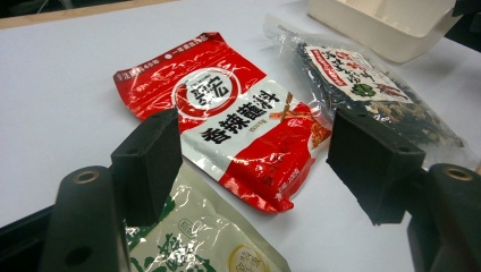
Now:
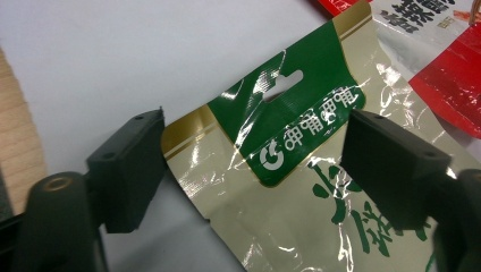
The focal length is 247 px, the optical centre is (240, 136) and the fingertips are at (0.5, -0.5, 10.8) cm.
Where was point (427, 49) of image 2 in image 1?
[230, 152]
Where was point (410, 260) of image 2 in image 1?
out of view
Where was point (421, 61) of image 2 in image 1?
[225, 162]
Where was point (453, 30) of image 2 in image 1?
[259, 131]
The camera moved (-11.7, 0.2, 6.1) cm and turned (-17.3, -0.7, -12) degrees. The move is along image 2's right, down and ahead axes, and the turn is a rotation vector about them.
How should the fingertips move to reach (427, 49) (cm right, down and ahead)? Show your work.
In image 1: (230, 152)
Lens distortion: small
Corrected for the turn = (230, 152) rotated by (17.3, 0.7, 12) degrees = (238, 75)
Disparity in x = 238 - 427 = -189 px
Pixels from centre = 238 - 240 = -2 px
Depth = (focal length × move right - pixels from centre × move ahead) / disparity = (247 × (-11.7) - (-2) × 6.1) / (-189) = (-2889.9 - (-12.2)) / (-189) = -2877.7 / (-189) = 15.2 cm
Right of the camera = (x - centre x) × depth / focal length = (427 - 240) × 15.2 / 247 = 11.5 cm
Down from the camera = (y - centre y) × depth / focal length = (49 - 136) × 15.2 / 247 = -5.4 cm
From the fingertips = (right, down, depth) - fingertips = (11.5, -5.4, 15.2) - (0.5, -0.5, 10.8) = (11.0, -4.9, 4.4) cm
Between the fingers? no
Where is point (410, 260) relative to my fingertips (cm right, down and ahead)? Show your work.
In image 1: out of view, so can't triangulate
Depth ≈ 11.4 cm
Right of the camera = (x - centre x) × depth / focal length = (410 - 240) × 11.4 / 247 = 7.8 cm
Down from the camera = (y - centre y) × depth / focal length = (260 - 136) × 11.4 / 247 = 5.7 cm
From the fingertips = (right, down, depth) - fingertips = (7.8, 5.7, 11.4) - (0.5, -0.5, 10.8) = (7.3, 6.2, 0.6) cm
Between the fingers? no
